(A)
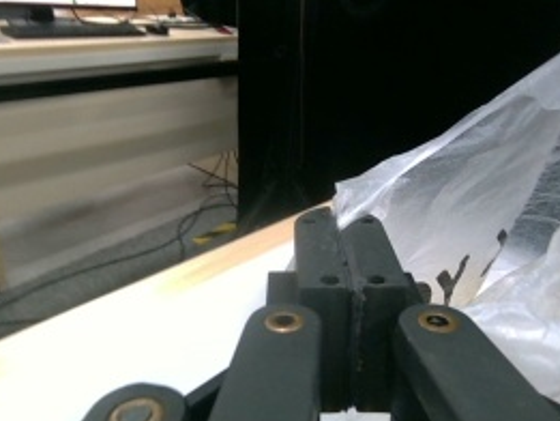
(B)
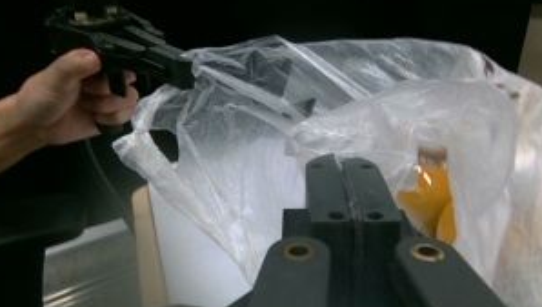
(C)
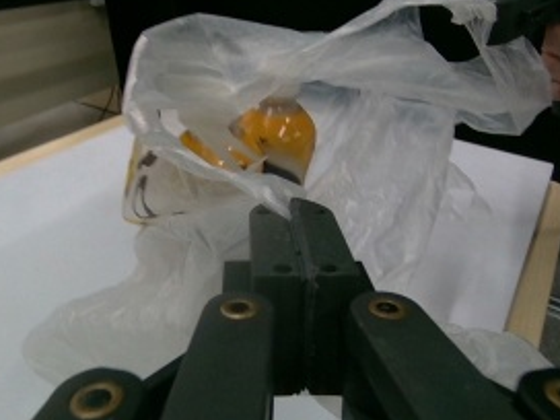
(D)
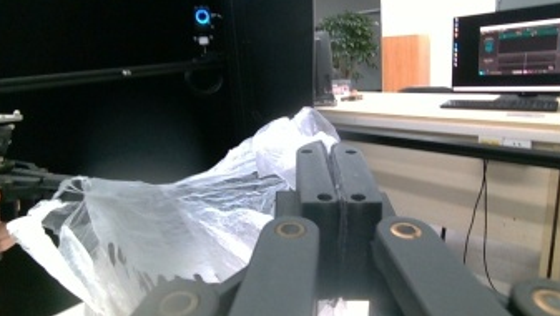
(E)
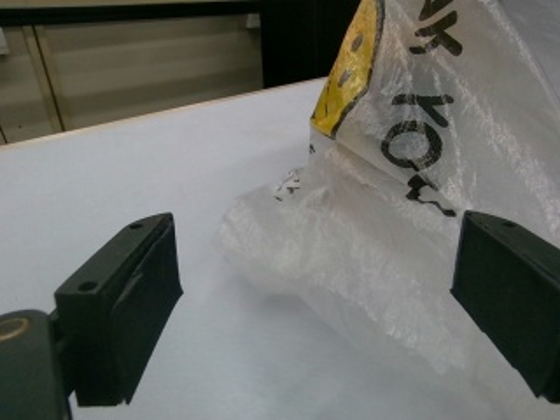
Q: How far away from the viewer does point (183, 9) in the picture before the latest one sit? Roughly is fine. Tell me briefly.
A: Depth: 5 ft.
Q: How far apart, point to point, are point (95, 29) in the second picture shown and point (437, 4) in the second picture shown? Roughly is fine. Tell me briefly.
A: Around 4 ft, point to point.
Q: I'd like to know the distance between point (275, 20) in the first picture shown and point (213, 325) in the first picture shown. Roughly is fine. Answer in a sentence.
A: My estimate is 4 ft.
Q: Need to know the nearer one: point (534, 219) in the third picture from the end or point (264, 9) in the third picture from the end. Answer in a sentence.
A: The closer one is point (534, 219) in the third picture from the end.
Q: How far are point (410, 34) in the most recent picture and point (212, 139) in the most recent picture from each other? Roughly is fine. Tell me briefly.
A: Looks like 1 ft.
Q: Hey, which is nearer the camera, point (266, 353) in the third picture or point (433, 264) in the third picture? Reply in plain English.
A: Point (266, 353) in the third picture, by the look of it.
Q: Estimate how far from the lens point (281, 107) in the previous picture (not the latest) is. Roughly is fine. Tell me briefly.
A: Looks like 5 ft.
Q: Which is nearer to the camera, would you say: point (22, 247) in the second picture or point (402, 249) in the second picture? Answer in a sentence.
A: The closer one is point (402, 249) in the second picture.
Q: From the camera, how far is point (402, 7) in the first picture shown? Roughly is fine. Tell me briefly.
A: About 5 ft.
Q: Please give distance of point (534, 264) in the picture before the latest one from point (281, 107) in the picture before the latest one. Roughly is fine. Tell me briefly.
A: 4 ft
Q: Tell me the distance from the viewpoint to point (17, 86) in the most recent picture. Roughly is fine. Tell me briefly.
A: About 4 ft from the camera.
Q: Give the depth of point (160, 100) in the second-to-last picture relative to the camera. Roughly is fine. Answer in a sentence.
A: It's 5 ft away.
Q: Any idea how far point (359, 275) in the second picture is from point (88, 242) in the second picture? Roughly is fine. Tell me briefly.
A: Just about 5 ft.
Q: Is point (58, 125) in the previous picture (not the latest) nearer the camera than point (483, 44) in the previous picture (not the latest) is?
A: yes
